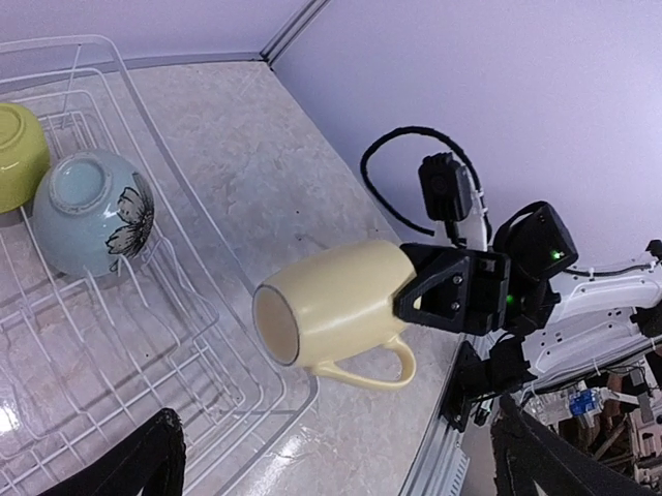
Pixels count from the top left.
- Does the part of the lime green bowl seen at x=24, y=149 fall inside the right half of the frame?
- No
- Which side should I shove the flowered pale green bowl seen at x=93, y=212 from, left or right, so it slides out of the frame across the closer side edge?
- Right
